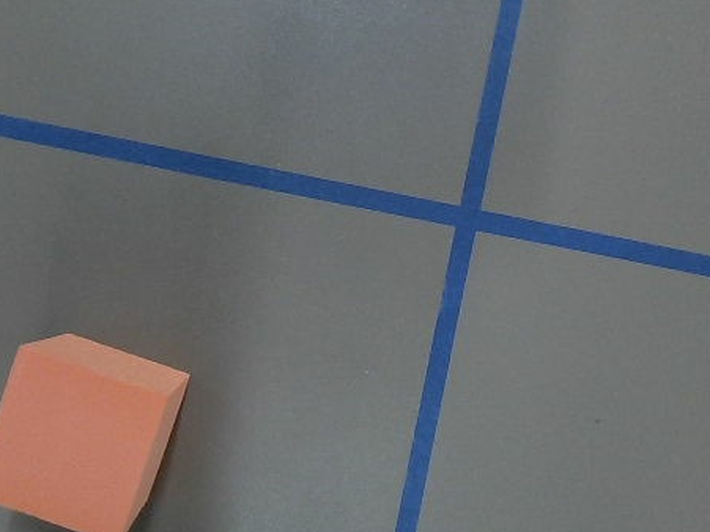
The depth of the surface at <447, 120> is 35.2 cm.
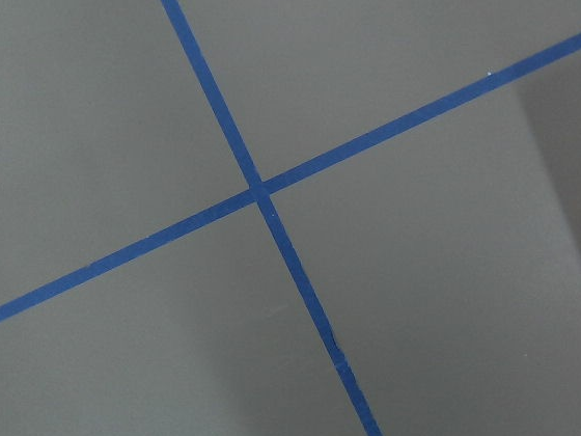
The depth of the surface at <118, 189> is 34.0 cm.
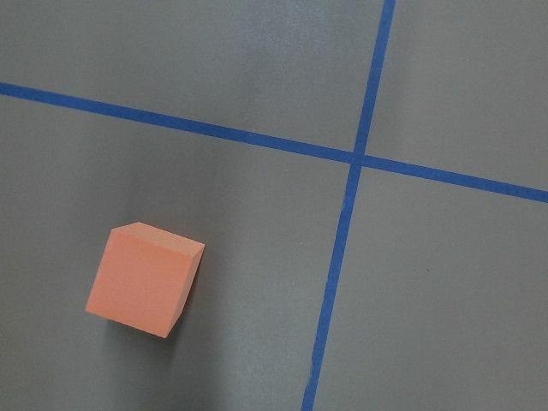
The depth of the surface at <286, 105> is 34.1 cm.
